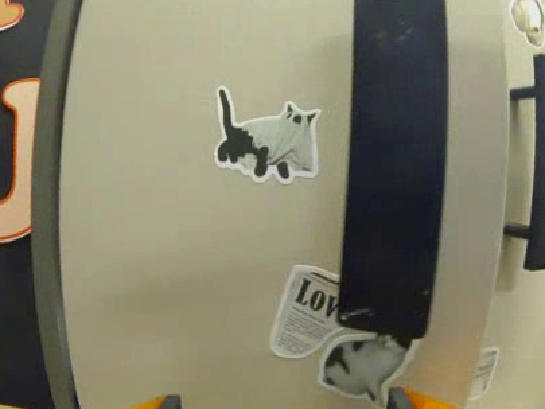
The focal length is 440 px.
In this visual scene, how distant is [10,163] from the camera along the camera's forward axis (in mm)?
663

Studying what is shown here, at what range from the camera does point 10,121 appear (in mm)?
655

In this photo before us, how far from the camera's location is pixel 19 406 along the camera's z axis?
71.4 centimetres

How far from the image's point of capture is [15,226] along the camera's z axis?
0.68 m
